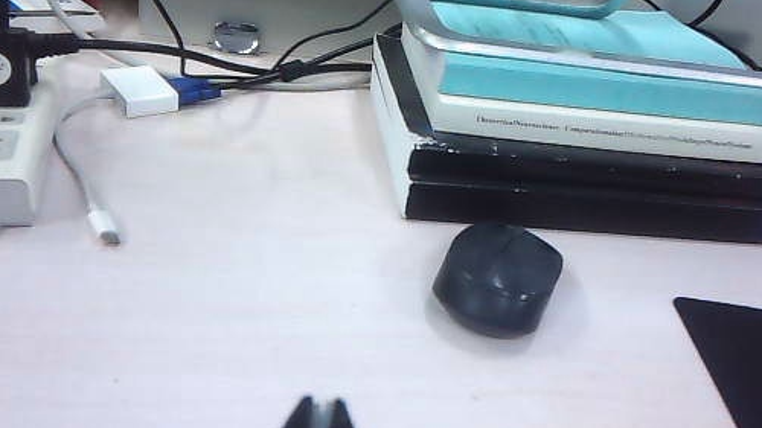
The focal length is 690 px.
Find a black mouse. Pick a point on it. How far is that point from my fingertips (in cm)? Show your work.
Where the fingertips would meet: pixel (321, 409), depth: about 9.5 cm
Black mouse: pixel (496, 279), depth: about 23.0 cm
Forward = object depth - fingertip depth = 23.0 - 9.5 = 13.5 cm
Right of the fingertips: about 4.5 cm
Down from the fingertips: about 1.1 cm
Distance = sqrt(forward^2 + right^2 + down^2) = sqrt(13.5^2 + 4.5^2 + 1.1^2) = 14.3 cm
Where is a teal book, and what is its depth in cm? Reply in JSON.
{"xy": [656, 35], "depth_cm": 34.5}
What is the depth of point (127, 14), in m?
0.369
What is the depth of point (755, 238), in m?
0.311
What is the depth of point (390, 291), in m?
0.244
